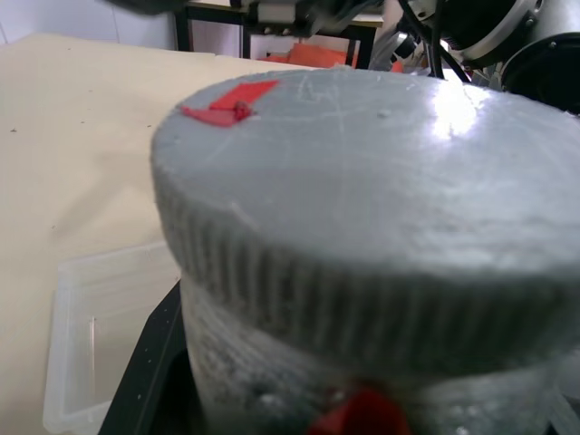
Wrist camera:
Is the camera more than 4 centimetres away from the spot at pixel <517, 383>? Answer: yes
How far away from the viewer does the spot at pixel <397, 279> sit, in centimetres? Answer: 5.2 centimetres
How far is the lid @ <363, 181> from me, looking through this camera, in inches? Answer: 2.5 inches
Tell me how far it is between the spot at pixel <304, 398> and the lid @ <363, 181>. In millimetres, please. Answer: 43 millimetres
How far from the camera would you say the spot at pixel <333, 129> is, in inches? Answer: 3.0 inches
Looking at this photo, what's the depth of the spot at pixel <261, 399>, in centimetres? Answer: 7.2 centimetres
